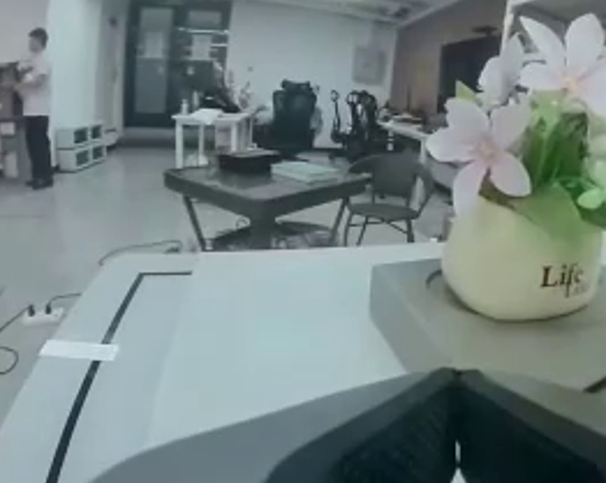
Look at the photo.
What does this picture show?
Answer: An indoor room seen over a white tabletop, with a dark gripper at the bottom edge, a pale pot of flowers on the right, and tables, chairs and a standing person in the background.
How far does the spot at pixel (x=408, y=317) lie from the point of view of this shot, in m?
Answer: 0.232
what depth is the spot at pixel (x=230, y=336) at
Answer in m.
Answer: 0.299
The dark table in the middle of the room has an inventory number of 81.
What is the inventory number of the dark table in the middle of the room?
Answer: Its inventory number is 81.
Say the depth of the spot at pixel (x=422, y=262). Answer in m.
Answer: 0.299
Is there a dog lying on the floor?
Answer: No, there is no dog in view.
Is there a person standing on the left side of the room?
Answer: Yes, there is.
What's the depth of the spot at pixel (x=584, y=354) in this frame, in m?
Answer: 0.165
